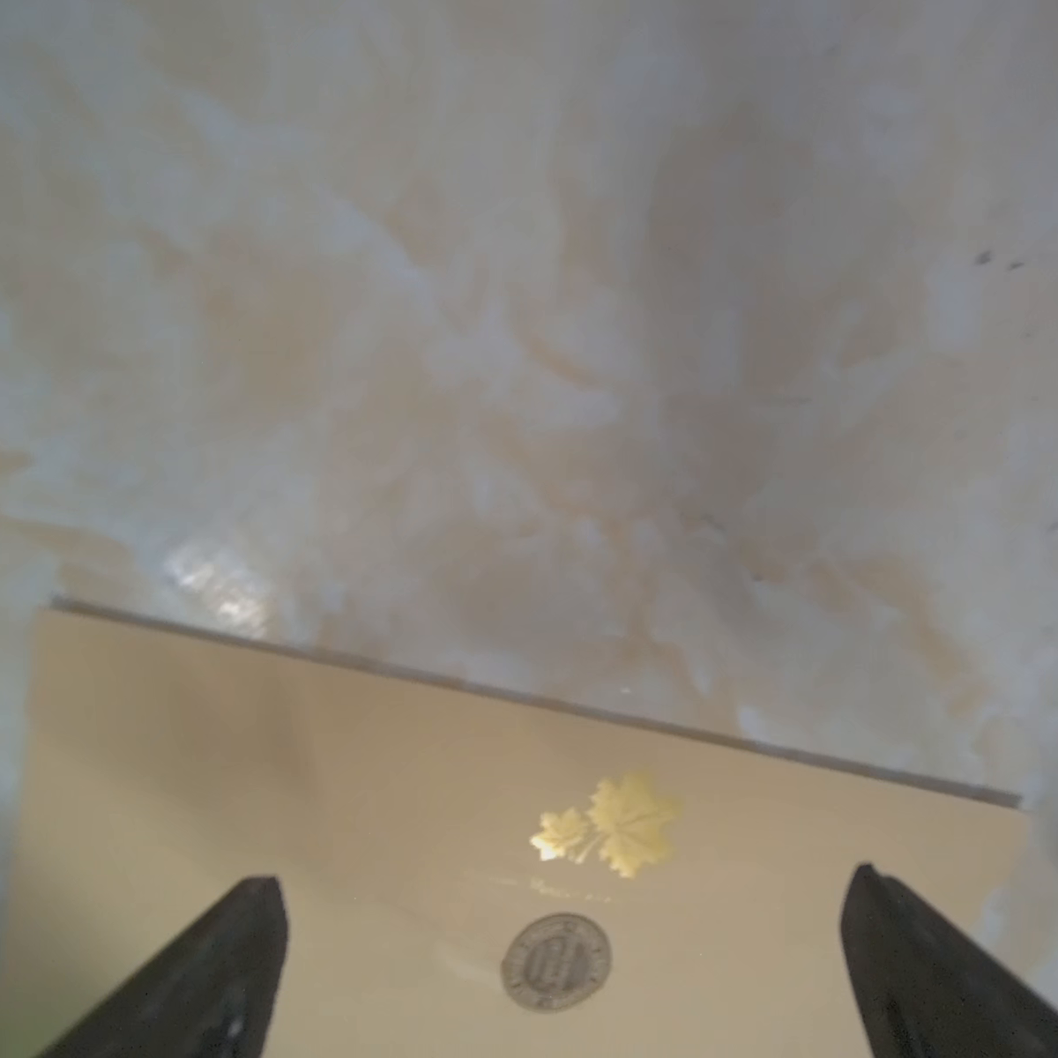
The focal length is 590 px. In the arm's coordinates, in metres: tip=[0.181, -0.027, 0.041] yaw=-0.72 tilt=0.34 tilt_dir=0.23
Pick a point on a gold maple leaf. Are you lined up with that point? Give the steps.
Gold maple leaf: pixel (608, 821)
Spot straight below the gripper: (521, 783)
Offset right in the image ≈ 0.020 m
Offset up in the image ≈ -0.011 m
Image right, in the arm's axes = (cos(yaw), sin(yaw)) = (cos(-0.72), sin(-0.72)) = (0.752, -0.659)
Image up, in the arm's axes = (-sin(yaw), cos(yaw)) = (0.659, 0.752)
Move = offset right * image right + offset up * image up = 0.020 * (0.752, -0.659) + (-0.011) * (0.659, 0.752) = (0.008, -0.021) m
New position = tip + move = (0.181, -0.027) + (0.008, -0.021) = (0.189, -0.048) m
Length of the move = sqrt(0.008^2 + (-0.021)^2) = 0.022 m
Lined up (within 0.02 m)? 0.022 >= 0.02, so no
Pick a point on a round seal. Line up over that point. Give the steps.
Round seal: pixel (555, 962)
Spot straight below the gripper: (521, 783)
Offset right in the image ≈ 0.007 m
Offset up in the image ≈ -0.043 m
Image right, in the arm's axes = (cos(yaw), sin(yaw)) = (cos(-0.72), sin(-0.72)) = (0.752, -0.659)
Image up, in the arm's axes = (-sin(yaw), cos(yaw)) = (0.659, 0.752)
Move = offset right * image right + offset up * image up = 0.007 * (0.752, -0.659) + (-0.043) * (0.659, 0.752) = (-0.023, -0.037) m
New position = tip + move = (0.181, -0.027) + (-0.023, -0.037) = (0.158, -0.064) m
Length of the move = sqrt((-0.023)^2 + (-0.037)^2) = 0.044 m
Lined up already (within 0.02 m)? 0.044 >= 0.02, so no
